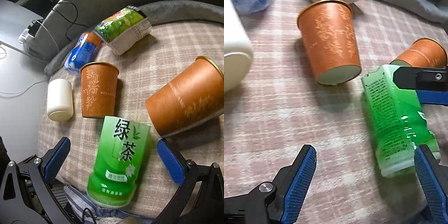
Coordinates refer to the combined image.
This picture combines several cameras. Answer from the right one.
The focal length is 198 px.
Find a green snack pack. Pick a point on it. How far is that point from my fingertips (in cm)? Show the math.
Where the fingertips would meet: pixel (365, 148), depth ~ 13.1 cm
Green snack pack: pixel (399, 119), depth ~ 18.9 cm
Forward = object depth - fingertip depth = 18.9 - 13.1 = 5.8 cm
Right of the fingertips ~ 3.3 cm
Down from the fingertips ~ -1.3 cm
Distance = sqrt(forward**2 + right**2 + down**2) = sqrt(5.8**2 + 3.3**2 + (-1.3)**2) = 6.8 cm
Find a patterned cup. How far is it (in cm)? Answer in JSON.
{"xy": [330, 43], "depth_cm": 19.4}
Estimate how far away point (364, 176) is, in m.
0.20
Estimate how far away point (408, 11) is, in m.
0.46
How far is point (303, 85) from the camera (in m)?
0.21
